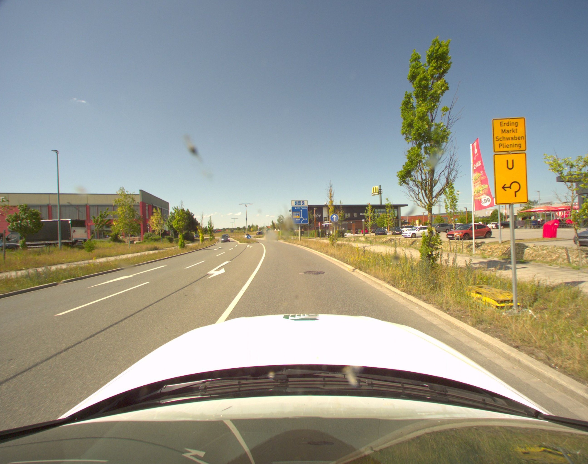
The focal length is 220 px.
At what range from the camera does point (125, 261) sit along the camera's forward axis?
48.0ft

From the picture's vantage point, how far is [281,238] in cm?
4500

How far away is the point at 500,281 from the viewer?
5.23 m

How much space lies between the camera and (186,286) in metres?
6.48

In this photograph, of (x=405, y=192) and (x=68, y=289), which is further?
(x=68, y=289)

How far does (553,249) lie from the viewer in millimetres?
13396

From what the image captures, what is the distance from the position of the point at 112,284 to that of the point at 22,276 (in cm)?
557

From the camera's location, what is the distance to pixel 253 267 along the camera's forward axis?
387 inches

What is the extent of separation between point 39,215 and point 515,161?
1294 inches

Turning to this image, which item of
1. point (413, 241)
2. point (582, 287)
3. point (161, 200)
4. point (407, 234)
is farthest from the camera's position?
point (161, 200)

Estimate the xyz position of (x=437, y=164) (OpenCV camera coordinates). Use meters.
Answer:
(3.90, -1.83, 6.14)

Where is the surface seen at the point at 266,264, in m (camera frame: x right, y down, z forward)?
(-1.53, 1.62, 10.58)

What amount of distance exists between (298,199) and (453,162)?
2757 centimetres

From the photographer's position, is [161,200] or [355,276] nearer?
[355,276]

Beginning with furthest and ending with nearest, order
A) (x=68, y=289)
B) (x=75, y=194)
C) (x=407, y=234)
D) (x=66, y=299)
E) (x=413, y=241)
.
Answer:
(x=75, y=194) → (x=407, y=234) → (x=413, y=241) → (x=68, y=289) → (x=66, y=299)

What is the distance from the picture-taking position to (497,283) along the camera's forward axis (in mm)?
4898

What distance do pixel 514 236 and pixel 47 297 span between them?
108ft

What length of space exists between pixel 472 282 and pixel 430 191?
2.55 m

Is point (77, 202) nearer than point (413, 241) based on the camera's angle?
No

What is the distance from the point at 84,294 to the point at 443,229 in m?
44.4

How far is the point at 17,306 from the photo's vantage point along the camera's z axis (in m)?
5.45

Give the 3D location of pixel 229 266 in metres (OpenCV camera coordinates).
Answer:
(-3.25, 1.67, 10.51)

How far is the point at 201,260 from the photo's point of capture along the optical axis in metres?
13.9
